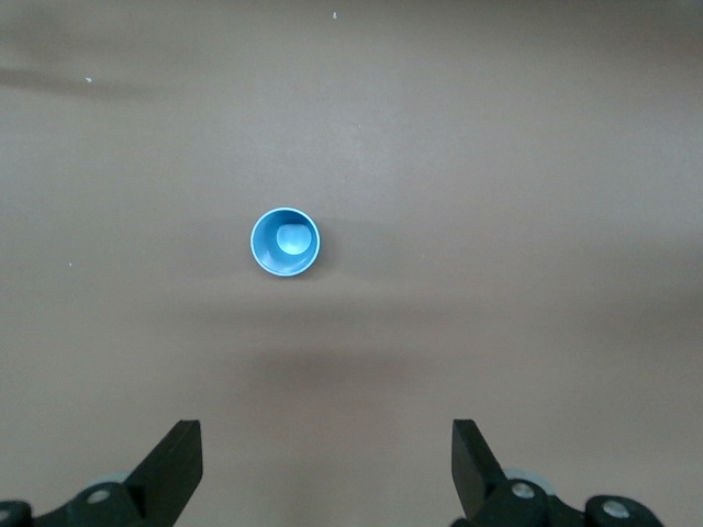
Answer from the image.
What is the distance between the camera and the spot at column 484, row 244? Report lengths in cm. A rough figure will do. About 61 cm.
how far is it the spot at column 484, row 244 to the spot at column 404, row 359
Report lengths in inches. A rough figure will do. About 8 in.
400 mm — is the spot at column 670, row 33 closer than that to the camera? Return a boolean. False
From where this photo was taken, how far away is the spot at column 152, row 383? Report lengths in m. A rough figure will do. About 0.62 m.
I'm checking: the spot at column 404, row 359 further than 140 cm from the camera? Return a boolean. False
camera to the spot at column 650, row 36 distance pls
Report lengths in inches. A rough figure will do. About 23 in.
